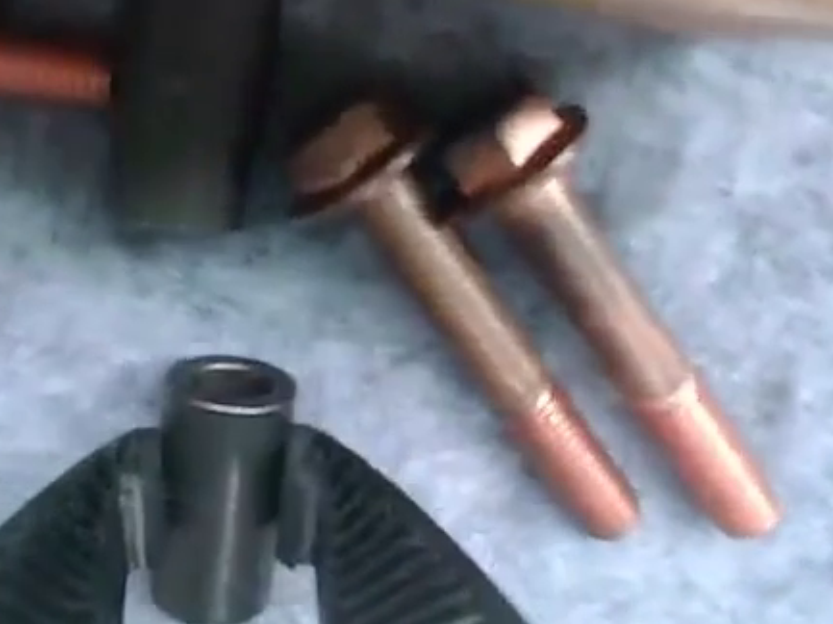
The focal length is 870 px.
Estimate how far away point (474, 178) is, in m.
0.10
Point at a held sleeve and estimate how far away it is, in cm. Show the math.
Position in the image: (224, 415)
Opposite edges: (162, 484), (280, 499)
Size in pixels = √((280 - 162)² + (499 - 484)²) = 119 px
True size ≈ 1.5 cm
Distance = focal length × true size / size in pixels = 870 × 1.5 / 119 = 11.0 cm
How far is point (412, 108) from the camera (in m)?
0.11
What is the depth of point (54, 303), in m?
0.12
